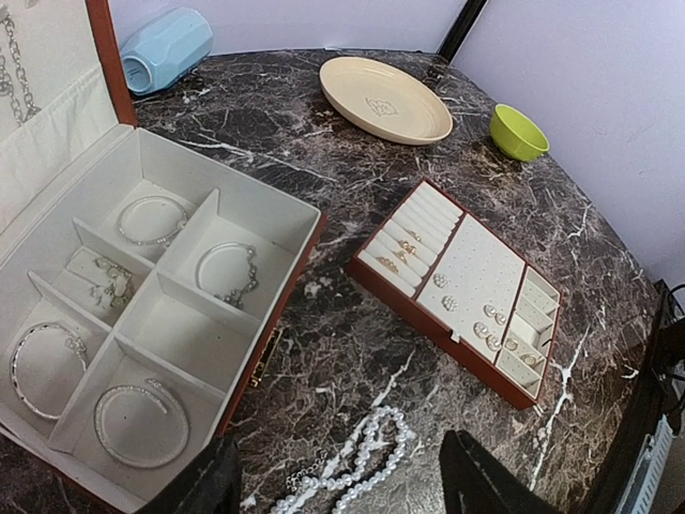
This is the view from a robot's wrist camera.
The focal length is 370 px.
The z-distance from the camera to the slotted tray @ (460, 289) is 31.4 centimeters.
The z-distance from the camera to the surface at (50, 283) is 21.5 centimeters.
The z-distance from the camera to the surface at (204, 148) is 34.5 centimeters.
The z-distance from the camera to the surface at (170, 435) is 19.8 centimeters.
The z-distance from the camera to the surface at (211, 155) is 34.2 centimeters.
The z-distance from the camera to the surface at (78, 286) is 22.5 centimeters.
